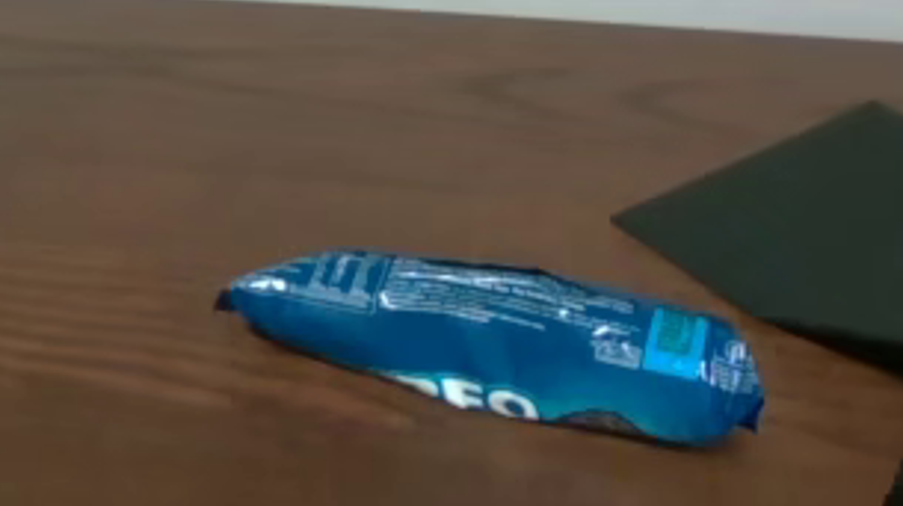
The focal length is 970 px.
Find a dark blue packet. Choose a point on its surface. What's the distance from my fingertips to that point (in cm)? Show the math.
Where the fingertips would meet: pixel (416, 505), depth: about 9.5 cm
Dark blue packet: pixel (528, 344), depth: about 31.2 cm
Ahead = object depth - fingertip depth = 31.2 - 9.5 = 21.7 cm
Right of the fingertips: about 3.4 cm
Down from the fingertips: about 2.4 cm
Distance = sqrt(ahead^2 + right^2 + down^2) = sqrt(21.7^2 + 3.4^2 + 2.4^2) = 22.1 cm
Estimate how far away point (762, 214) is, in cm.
42.8
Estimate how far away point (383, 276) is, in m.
0.328
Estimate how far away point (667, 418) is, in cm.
30.2
